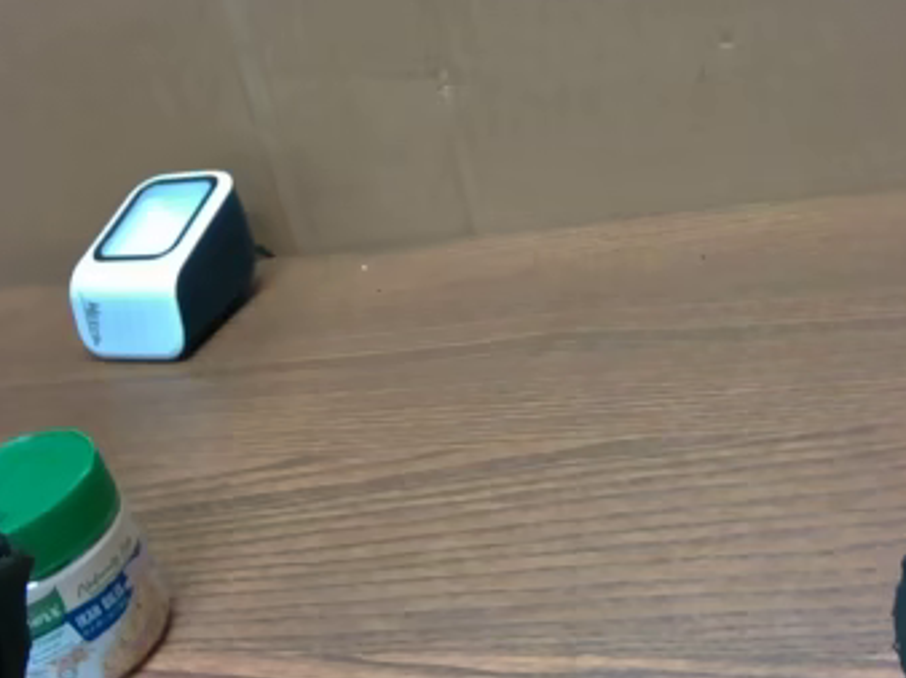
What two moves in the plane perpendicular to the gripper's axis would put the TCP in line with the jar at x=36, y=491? 16.3 centimetres left, 13.5 centimetres down.
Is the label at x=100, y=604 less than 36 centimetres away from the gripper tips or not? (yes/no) Yes.
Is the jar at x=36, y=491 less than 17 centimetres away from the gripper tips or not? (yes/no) No.
